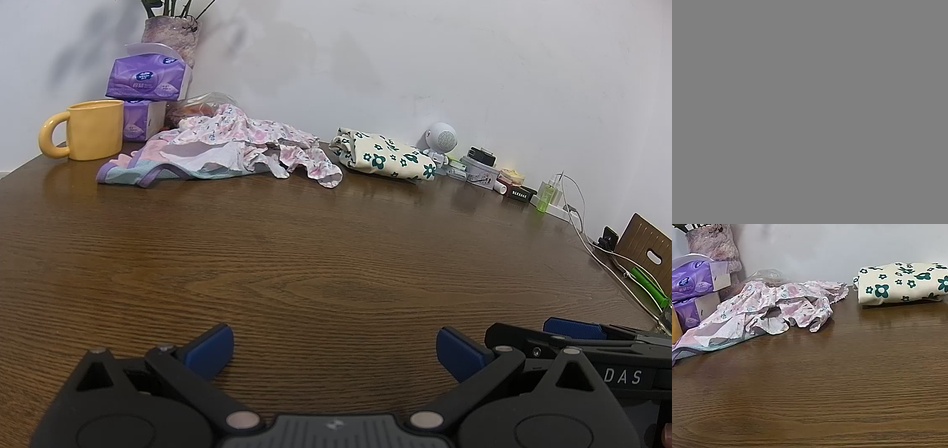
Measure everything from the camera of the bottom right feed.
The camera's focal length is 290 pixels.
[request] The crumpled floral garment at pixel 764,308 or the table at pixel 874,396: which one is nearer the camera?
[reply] table
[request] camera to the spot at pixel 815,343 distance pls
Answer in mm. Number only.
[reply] 388
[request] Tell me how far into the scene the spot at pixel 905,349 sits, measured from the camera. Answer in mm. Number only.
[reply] 314
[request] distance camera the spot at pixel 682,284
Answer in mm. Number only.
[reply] 605
